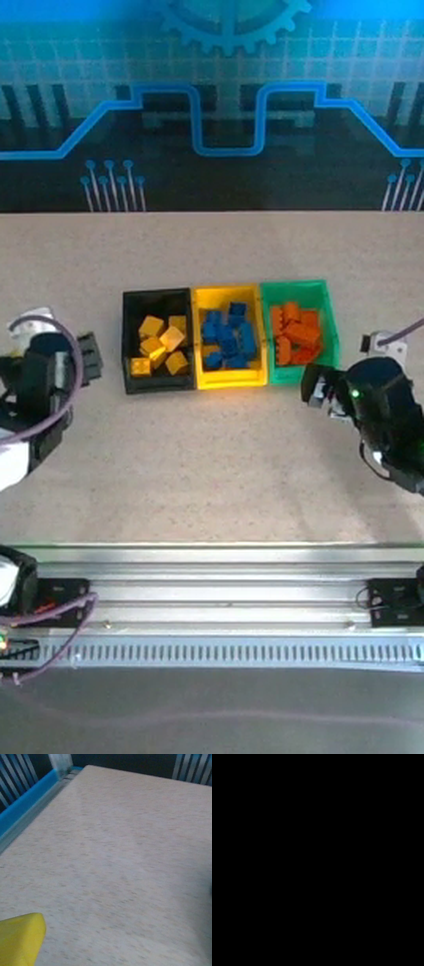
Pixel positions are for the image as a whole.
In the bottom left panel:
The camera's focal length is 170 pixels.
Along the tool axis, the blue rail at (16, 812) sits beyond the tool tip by 0.335 m.
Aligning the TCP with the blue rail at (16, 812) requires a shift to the left.
